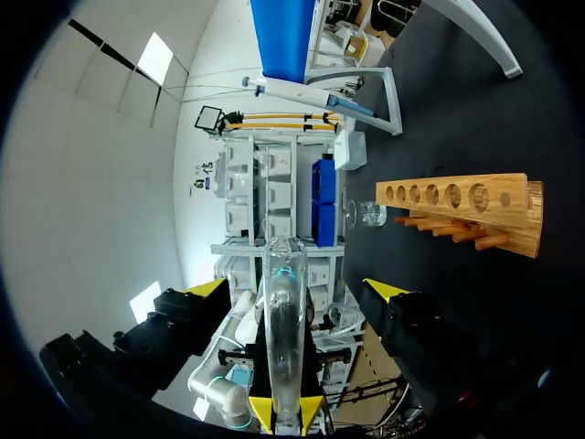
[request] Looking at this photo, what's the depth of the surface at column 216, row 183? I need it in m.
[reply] 2.33 m
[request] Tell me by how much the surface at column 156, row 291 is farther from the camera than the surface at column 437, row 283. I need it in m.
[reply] 1.54 m
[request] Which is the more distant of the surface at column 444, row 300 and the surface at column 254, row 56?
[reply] the surface at column 254, row 56
